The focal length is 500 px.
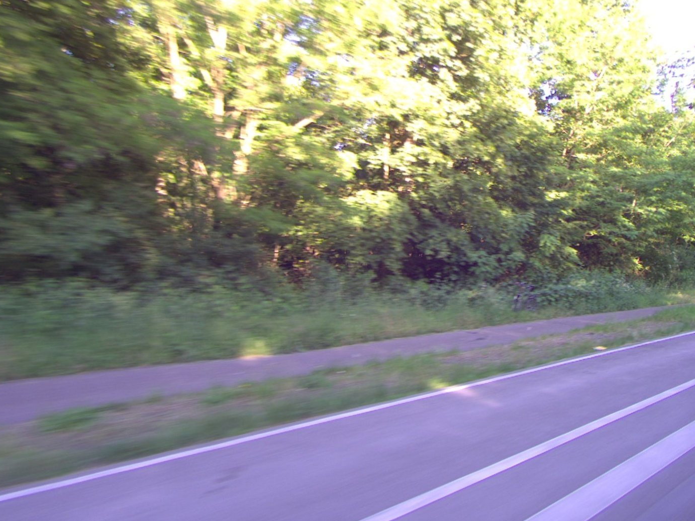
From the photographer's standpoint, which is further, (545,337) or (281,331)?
(545,337)

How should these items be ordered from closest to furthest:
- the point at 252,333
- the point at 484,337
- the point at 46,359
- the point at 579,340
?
the point at 46,359
the point at 252,333
the point at 579,340
the point at 484,337

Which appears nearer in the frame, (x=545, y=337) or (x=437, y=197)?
(x=545, y=337)

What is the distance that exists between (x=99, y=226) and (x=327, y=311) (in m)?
4.71

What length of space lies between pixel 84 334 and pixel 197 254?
4.06 m

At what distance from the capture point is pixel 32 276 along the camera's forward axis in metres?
9.05

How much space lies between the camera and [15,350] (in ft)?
24.0

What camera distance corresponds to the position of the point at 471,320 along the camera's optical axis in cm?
1296

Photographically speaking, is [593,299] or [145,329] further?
[593,299]

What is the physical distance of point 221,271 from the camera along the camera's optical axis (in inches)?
472

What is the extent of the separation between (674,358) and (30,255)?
11354mm

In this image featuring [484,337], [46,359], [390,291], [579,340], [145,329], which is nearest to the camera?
[46,359]

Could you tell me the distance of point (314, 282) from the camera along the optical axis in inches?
476

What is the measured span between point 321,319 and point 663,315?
439 inches

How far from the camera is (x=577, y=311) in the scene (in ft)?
54.0

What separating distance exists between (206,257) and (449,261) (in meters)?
8.10

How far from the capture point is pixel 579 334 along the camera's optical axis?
1153 cm

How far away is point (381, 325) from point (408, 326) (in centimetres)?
73

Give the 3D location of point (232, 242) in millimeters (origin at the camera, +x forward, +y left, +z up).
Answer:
(11876, 2686, 409)

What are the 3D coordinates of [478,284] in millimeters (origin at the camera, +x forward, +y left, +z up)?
(15229, -4052, -711)

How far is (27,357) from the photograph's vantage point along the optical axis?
713 cm

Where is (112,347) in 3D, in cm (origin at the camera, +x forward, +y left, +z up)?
(779, 359, -128)

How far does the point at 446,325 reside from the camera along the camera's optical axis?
12.2 metres
